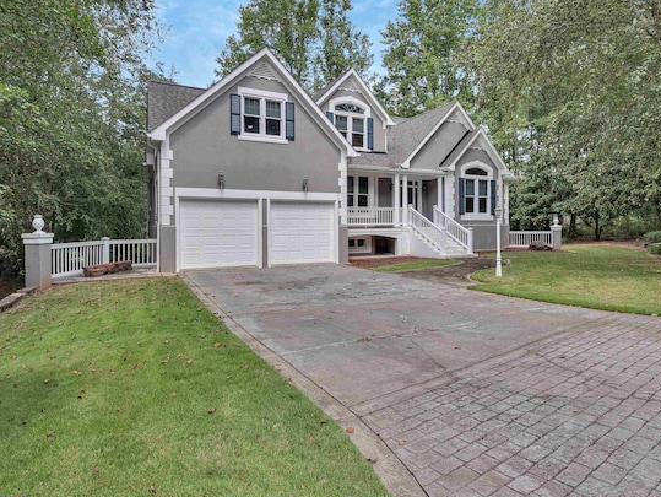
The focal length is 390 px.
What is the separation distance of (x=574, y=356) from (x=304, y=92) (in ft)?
38.5

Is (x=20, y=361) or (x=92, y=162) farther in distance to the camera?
(x=92, y=162)

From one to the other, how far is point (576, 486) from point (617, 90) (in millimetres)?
14185

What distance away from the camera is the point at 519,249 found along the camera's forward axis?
64.3ft

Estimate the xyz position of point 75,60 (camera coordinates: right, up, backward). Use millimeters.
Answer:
(-8790, 6485, -13337)

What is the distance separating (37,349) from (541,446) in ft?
19.7

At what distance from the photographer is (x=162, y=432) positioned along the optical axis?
2992 mm

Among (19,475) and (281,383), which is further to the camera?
(281,383)

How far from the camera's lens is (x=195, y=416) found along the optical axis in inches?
127

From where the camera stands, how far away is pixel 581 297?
8019 millimetres

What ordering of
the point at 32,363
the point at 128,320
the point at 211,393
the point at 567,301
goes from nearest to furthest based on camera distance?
the point at 211,393 → the point at 32,363 → the point at 128,320 → the point at 567,301

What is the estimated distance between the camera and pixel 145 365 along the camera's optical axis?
4416mm

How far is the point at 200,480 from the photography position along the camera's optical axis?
2451 mm

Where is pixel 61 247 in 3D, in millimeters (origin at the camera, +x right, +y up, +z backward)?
(-7550, 55, -11115)

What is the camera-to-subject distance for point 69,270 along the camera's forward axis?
37.8ft

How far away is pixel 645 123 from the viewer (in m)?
10.3

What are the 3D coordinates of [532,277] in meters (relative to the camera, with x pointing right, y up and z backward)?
(5.41, -0.77, -10.50)

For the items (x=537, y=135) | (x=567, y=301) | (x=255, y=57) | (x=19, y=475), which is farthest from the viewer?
(x=537, y=135)

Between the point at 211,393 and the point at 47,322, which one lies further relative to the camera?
the point at 47,322

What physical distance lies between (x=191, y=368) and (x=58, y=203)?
11.8 metres

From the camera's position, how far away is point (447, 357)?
465 cm

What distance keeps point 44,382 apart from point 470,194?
59.0 ft

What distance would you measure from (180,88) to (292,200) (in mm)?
5918
